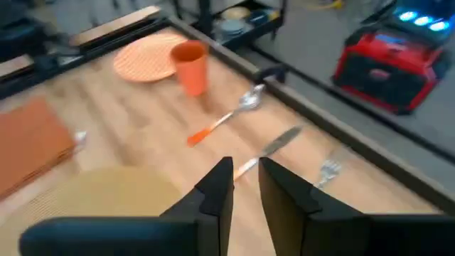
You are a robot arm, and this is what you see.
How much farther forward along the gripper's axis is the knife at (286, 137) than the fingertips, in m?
0.324 meters
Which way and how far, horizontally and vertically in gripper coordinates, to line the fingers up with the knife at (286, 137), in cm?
right by 10.7 centimeters, down by 11.9 centimeters
